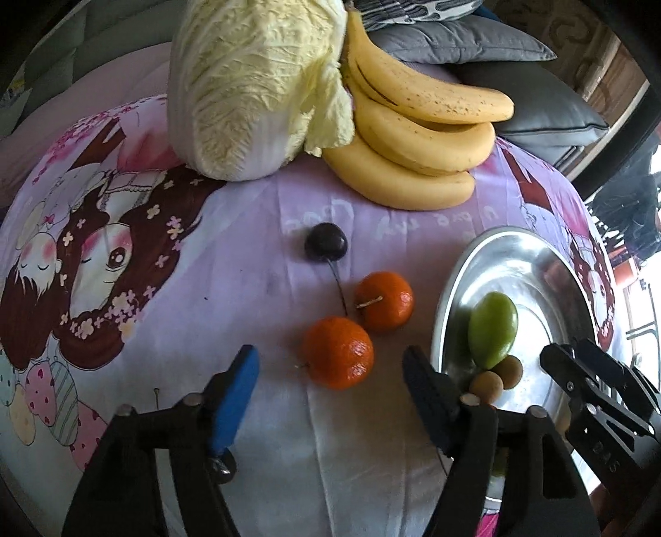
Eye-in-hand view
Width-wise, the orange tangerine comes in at 3.7 cm.
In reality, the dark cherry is 2.8 cm wide.
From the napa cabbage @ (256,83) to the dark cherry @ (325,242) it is 10.5 cm.
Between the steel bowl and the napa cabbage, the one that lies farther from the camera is the steel bowl.
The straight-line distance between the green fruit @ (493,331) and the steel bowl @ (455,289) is 4.1 cm.
